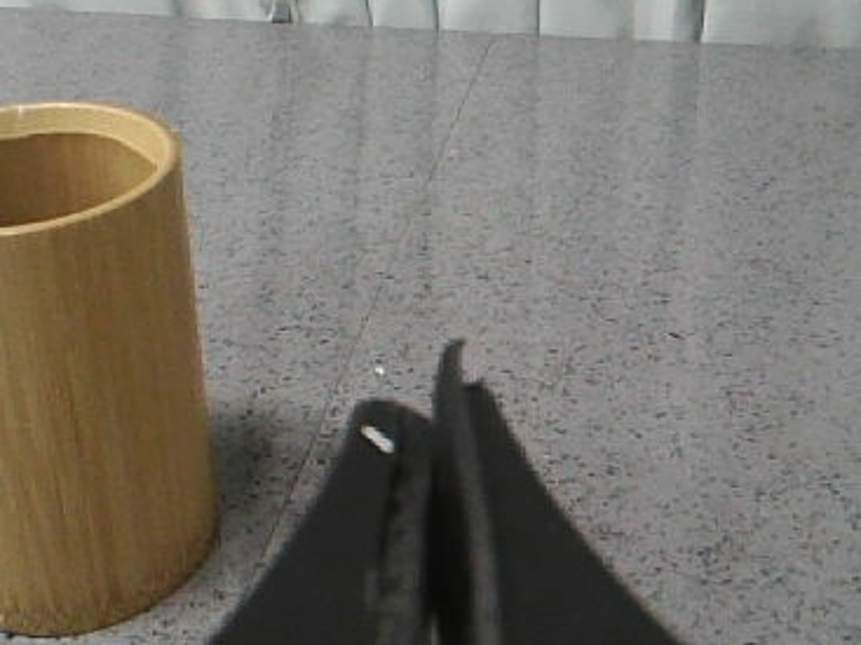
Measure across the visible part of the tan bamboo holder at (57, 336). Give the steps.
Physical size ~ 15.1 cm
Edges: (2, 108), (125, 616)
Size in the image = sqrt((125 - 2)**2 + (616 - 108)**2) = 523 px
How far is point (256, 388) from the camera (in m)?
0.43
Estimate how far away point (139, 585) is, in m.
0.33
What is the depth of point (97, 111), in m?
0.34
